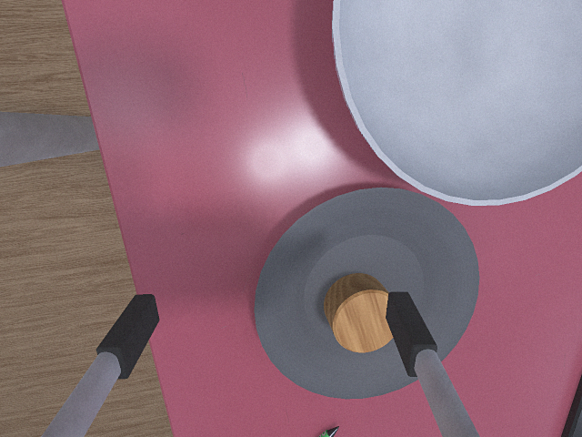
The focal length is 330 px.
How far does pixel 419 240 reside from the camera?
22.7cm

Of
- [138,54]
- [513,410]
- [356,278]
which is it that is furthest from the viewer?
[513,410]

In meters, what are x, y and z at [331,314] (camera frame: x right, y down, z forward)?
(0.026, 0.061, 0.214)

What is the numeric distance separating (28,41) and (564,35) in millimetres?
1206

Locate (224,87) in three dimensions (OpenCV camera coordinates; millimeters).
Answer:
(-38, -75, 192)

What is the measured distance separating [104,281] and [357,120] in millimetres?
1208

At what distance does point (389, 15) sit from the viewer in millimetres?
189

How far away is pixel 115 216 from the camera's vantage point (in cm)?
108.0

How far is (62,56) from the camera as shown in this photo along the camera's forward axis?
3.093ft

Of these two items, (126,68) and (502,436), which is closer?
(126,68)

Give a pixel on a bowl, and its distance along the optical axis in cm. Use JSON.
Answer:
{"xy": [466, 92], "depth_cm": 20.9}

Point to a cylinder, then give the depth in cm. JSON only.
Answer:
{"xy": [358, 312], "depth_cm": 20.9}

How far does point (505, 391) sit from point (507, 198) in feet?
0.668

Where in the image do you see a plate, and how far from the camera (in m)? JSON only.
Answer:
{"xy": [378, 248], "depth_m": 0.229}

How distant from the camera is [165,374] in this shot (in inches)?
9.32

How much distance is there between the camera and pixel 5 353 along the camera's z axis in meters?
1.151

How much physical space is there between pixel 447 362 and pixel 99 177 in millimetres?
1086

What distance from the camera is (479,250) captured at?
246 millimetres

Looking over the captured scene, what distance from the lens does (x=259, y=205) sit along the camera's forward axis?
8.41 inches

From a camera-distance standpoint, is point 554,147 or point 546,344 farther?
point 546,344
